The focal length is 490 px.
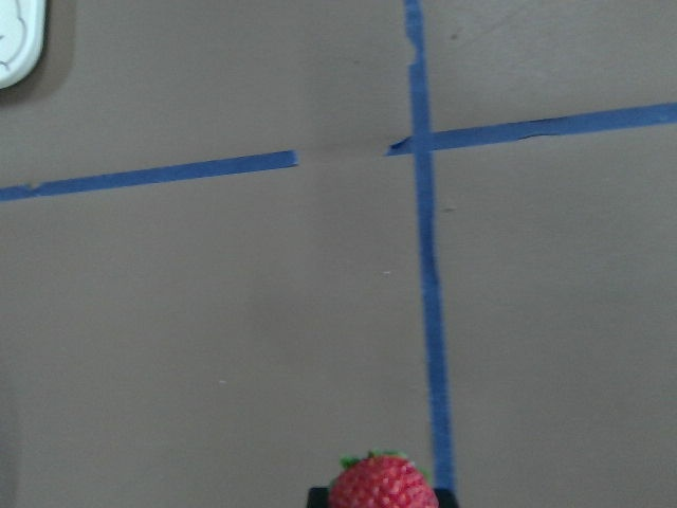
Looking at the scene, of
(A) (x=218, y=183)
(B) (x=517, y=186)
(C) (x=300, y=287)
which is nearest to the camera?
(B) (x=517, y=186)

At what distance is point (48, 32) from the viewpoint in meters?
0.345

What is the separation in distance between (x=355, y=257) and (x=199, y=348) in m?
0.106

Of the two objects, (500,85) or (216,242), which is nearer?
(500,85)

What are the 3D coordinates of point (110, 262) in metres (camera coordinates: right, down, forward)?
(-0.144, 0.007, 0.308)

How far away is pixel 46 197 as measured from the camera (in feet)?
1.076

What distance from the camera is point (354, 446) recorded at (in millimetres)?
255

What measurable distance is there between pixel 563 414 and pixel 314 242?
0.151m

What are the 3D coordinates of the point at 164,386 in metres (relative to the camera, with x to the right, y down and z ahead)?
(-0.103, 0.079, 0.287)

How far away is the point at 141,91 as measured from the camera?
0.318m

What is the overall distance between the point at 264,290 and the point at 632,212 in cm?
19.2

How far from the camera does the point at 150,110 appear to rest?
12.36 inches

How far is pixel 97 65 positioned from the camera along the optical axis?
0.330 metres

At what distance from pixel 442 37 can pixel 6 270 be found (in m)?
0.316

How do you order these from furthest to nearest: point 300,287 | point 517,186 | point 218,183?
point 218,183
point 300,287
point 517,186

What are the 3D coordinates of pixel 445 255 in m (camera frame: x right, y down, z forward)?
(0.055, 0.002, 0.254)

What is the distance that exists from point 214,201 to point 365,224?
0.310 feet

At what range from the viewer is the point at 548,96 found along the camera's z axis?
25.0cm

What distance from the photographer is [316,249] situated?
0.895 ft

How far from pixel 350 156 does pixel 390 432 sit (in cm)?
14.9

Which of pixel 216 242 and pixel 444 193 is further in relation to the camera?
pixel 216 242

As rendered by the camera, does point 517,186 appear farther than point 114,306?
No

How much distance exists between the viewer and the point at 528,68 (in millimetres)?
254
